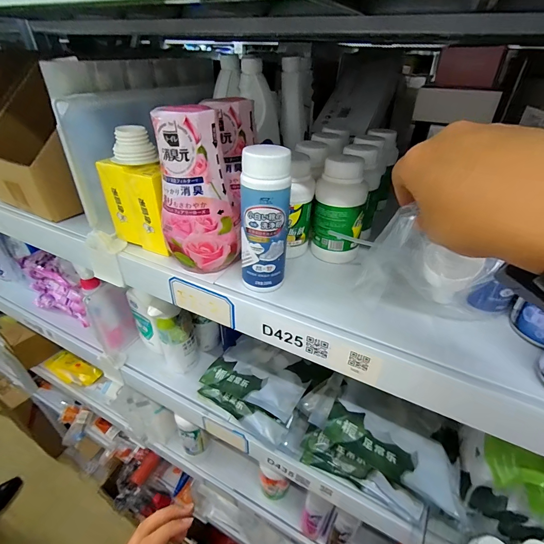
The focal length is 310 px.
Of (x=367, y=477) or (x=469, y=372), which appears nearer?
(x=469, y=372)

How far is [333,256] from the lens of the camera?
1.309 feet

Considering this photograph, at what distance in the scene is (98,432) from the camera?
1.106 m

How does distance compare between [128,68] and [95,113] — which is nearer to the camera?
[95,113]

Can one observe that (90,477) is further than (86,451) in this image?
No

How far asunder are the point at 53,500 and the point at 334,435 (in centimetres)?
163.9

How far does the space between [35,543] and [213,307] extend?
66.30 inches

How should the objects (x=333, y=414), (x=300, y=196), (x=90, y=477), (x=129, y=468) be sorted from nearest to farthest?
(x=300, y=196), (x=333, y=414), (x=129, y=468), (x=90, y=477)

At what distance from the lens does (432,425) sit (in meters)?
0.419

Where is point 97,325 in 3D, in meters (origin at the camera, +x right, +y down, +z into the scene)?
(-0.344, 0.105, 0.609)

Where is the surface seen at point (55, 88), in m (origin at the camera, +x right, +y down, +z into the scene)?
(-0.269, -0.228, 0.385)

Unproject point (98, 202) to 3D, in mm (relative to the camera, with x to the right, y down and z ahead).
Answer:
(-229, -92, 409)

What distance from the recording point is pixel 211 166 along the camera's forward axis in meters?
0.312

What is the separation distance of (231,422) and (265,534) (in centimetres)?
53.2

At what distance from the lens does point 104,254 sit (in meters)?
0.403

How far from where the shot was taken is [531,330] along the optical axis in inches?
11.47

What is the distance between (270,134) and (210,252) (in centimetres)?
24.3

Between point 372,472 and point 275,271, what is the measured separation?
0.318 meters

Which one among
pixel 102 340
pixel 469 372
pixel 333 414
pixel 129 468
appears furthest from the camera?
pixel 129 468

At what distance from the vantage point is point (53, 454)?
4.878 ft

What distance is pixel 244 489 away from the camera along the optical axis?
0.697m

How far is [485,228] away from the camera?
14.1cm

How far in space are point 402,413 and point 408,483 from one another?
8.4 cm
